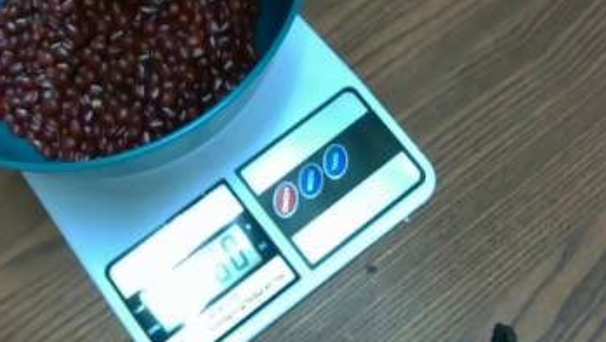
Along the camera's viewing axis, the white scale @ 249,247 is 24.9 centimeters out.
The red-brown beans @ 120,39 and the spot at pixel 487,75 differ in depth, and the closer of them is the red-brown beans @ 120,39.
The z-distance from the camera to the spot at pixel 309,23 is 30.3 centimeters.
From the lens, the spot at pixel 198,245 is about 24.7 centimeters away.
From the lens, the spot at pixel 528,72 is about 30.1 centimeters away.
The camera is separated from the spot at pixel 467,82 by 29.7 centimeters.
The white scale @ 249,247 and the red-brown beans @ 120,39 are 10.6 centimeters apart.
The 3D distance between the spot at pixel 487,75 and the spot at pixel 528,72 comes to 2.0 centimeters.
